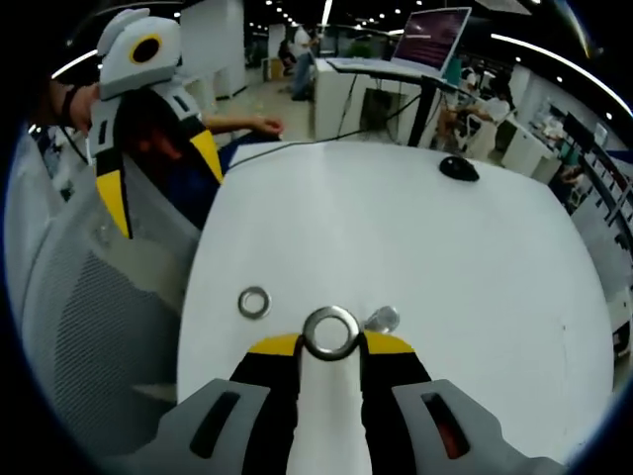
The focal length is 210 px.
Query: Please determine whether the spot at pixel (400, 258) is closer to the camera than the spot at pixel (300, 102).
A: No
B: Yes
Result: B: Yes
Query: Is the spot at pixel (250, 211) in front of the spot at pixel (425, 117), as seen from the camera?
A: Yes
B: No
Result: A: Yes
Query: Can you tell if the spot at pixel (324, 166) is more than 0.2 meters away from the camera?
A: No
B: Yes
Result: B: Yes
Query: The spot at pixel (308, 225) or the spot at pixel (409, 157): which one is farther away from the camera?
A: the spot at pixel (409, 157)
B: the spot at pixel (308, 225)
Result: A: the spot at pixel (409, 157)
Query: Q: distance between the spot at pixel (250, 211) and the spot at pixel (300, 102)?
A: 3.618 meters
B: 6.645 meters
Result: A: 3.618 meters
